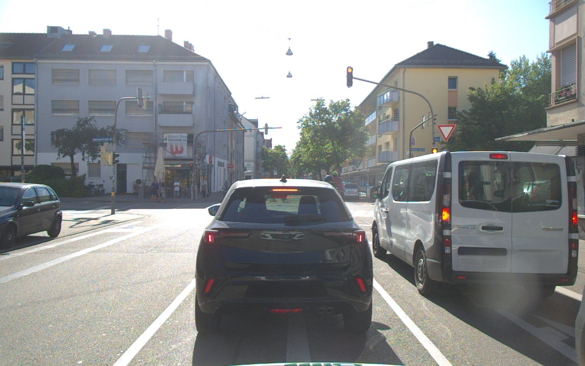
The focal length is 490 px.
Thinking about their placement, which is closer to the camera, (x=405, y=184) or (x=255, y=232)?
(x=255, y=232)

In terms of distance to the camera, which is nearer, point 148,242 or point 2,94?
point 148,242

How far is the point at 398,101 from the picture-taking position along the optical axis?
47.9 metres

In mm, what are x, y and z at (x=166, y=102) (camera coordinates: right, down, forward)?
(-12485, -6998, 46834)

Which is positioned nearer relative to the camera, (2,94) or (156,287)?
(156,287)

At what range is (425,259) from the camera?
22.7 ft

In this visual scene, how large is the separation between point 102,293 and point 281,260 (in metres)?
3.54

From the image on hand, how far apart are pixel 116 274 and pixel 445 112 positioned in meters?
43.3

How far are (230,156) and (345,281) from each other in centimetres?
6279

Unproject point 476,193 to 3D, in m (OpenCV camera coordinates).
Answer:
(2.32, 0.17, 6.37)

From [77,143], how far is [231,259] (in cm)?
3773

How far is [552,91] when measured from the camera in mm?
15508

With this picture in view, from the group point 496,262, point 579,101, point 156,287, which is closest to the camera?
point 496,262

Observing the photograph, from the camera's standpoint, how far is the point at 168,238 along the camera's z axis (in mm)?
13252

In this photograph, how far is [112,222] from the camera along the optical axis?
728 inches

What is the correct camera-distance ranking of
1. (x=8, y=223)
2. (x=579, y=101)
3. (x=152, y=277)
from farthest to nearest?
1. (x=579, y=101)
2. (x=8, y=223)
3. (x=152, y=277)

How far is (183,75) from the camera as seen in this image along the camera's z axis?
154 ft

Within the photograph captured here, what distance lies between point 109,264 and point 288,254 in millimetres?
5990

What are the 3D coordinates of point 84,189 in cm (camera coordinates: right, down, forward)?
(-1720, 76, 3982)

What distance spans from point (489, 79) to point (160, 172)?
31864 millimetres

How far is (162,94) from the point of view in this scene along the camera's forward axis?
4544 centimetres

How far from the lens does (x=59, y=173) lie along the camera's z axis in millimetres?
42397

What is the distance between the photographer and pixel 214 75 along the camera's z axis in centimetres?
5109
